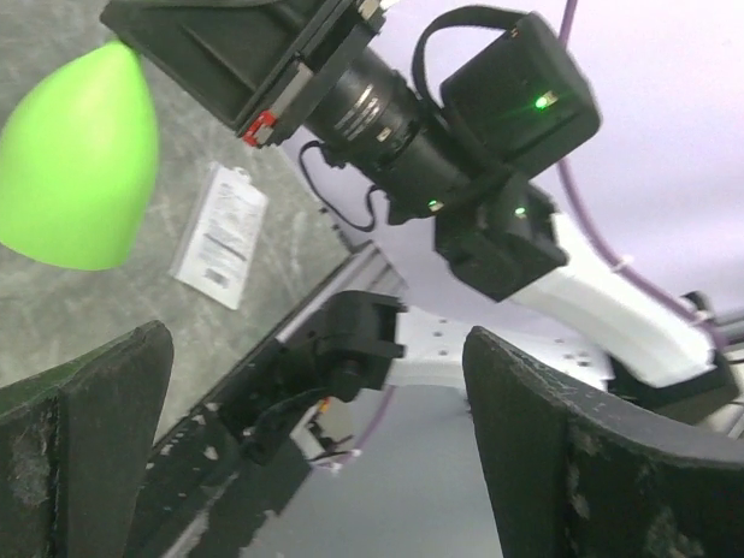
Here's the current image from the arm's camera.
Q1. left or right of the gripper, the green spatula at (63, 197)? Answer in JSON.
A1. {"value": "left"}

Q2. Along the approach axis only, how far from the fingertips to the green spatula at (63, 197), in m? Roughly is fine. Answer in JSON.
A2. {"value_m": 0.11}

